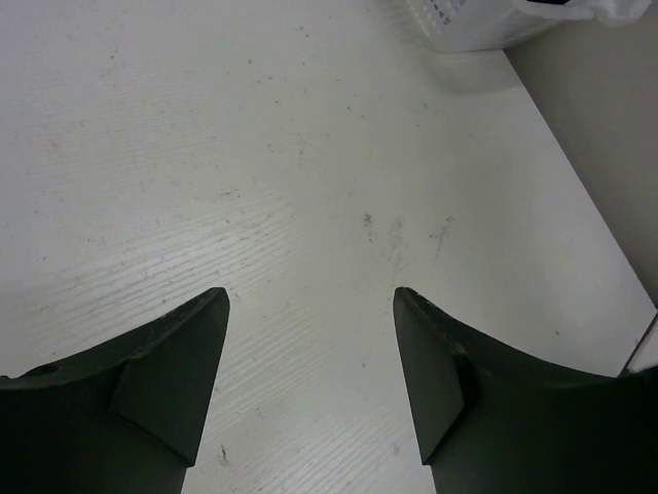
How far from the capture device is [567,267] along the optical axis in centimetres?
45.7

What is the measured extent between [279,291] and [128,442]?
0.648 ft

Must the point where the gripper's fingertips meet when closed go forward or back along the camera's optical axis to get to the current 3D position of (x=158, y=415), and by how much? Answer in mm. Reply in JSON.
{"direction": "back", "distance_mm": 61}

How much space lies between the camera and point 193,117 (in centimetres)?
28.2

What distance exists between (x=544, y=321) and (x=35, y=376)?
0.436 m

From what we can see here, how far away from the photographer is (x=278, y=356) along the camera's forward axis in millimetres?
257

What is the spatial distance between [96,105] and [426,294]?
0.277 m

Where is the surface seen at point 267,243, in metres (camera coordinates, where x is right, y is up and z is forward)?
(-0.037, 0.006, 0.279)

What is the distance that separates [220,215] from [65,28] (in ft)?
0.512

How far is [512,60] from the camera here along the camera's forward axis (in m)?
0.585

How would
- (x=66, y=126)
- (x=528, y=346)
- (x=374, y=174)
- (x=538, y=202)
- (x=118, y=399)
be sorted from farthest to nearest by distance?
(x=538, y=202), (x=528, y=346), (x=374, y=174), (x=66, y=126), (x=118, y=399)

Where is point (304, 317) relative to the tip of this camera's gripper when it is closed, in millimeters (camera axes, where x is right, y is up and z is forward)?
(-7, -28, 126)

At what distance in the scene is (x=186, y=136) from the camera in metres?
0.275

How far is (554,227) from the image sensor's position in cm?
46.9

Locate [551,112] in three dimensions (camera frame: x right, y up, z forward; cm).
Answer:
(33.6, 20.4, 57.9)

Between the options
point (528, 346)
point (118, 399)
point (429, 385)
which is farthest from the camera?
point (528, 346)

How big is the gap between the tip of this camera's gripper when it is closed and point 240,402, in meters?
0.121

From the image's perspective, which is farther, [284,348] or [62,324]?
[284,348]

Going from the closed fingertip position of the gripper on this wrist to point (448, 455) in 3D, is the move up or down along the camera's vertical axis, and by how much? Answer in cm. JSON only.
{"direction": "down", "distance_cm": 2.7}

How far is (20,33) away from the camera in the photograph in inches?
9.54

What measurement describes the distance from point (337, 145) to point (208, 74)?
0.379 ft

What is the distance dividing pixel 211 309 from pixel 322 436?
6.46 inches

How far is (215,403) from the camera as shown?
0.230 metres

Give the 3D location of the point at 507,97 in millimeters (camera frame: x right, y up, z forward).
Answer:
(240, 200, 513)

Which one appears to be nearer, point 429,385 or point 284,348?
point 429,385

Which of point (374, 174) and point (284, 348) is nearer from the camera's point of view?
point (284, 348)

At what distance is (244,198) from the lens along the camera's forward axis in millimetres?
281
